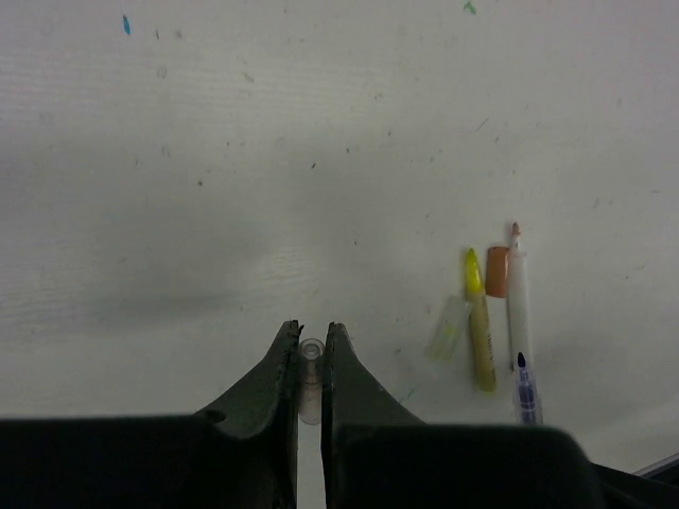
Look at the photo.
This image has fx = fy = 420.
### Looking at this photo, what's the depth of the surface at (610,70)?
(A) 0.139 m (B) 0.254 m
B

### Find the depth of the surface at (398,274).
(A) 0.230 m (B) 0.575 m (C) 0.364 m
A

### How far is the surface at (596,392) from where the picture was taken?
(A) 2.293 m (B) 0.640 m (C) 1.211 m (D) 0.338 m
D

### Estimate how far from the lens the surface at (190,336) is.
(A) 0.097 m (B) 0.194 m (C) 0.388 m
B

